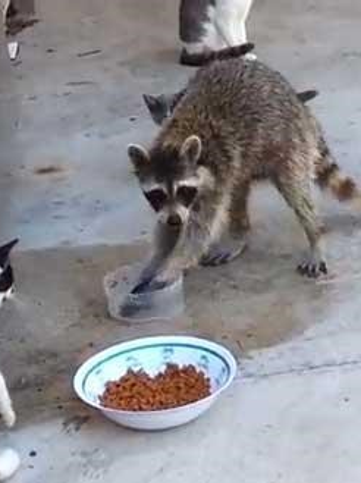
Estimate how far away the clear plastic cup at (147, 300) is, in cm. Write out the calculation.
Opposite edges: (103, 291), (183, 291)
True size ≈ 19.2 cm
Size in pixels = 183 - 103 = 80 px
Focal length ≈ 1160 px
Distance = focal length × true size / size in pixels = 1160 × 19.2 / 80 = 278.4 cm
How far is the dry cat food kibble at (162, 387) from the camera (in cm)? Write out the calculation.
Opposite edges: (99, 396), (210, 380)
True size ≈ 23.6 cm
Size in pixels = √((210 - 99)² + (396 - 380)²) = 112 px
Distance = focal length × true size / size in pixels = 1160 × 23.6 / 112 = 244.4 cm
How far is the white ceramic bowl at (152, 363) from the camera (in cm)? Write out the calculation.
Opposite edges: (73, 377), (236, 376)
True size ≈ 35.4 cm
Size in pixels = √((236 - 73)² + (377 - 376)²) = 163 px
Distance = focal length × true size / size in pixels = 1160 × 35.4 / 163 = 251.9 cm
